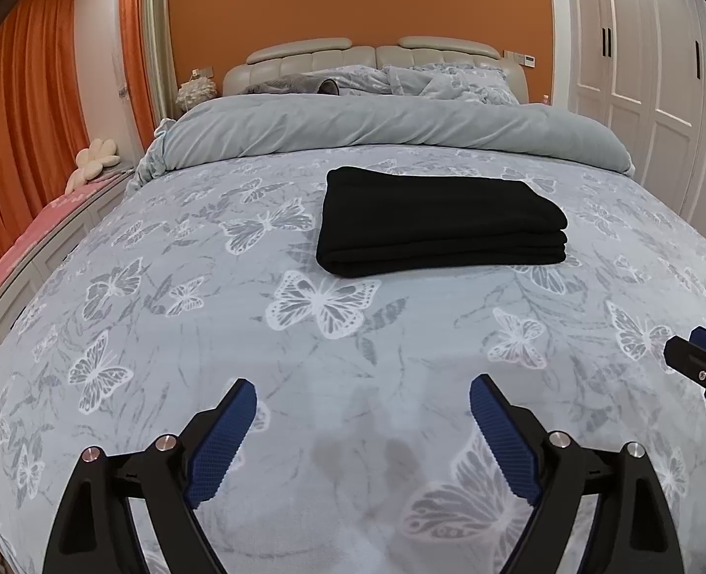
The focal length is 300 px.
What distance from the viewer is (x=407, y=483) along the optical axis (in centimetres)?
16.3

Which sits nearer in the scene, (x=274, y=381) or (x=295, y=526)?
(x=295, y=526)

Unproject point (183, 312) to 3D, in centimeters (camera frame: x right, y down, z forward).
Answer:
(-19.5, 2.9, 30.7)

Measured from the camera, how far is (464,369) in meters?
0.226

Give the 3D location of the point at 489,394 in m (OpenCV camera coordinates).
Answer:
(0.049, 0.038, 0.095)

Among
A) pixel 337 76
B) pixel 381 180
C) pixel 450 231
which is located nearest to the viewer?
pixel 450 231

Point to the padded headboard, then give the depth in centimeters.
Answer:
(373,50), 138.0 centimeters

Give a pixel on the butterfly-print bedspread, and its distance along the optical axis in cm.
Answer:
(314, 359), 24.8 cm

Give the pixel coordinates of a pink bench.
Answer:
[43, 225]

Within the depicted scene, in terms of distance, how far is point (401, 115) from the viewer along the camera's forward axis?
77.0 cm

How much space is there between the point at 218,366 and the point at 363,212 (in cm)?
23.7

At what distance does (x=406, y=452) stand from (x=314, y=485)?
0.217ft

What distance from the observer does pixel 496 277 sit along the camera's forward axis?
312 mm

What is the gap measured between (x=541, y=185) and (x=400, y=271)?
1.531 feet

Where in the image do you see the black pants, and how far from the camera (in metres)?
(439,222), 0.328 metres

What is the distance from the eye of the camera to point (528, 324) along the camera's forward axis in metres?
0.254

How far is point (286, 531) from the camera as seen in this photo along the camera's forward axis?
0.461 ft

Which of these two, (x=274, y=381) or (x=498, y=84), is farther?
(x=498, y=84)

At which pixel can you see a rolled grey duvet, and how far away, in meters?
[388,124], 0.775 meters

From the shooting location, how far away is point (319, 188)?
1.814 feet

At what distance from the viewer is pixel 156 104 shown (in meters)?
1.364

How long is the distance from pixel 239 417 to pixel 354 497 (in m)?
0.114
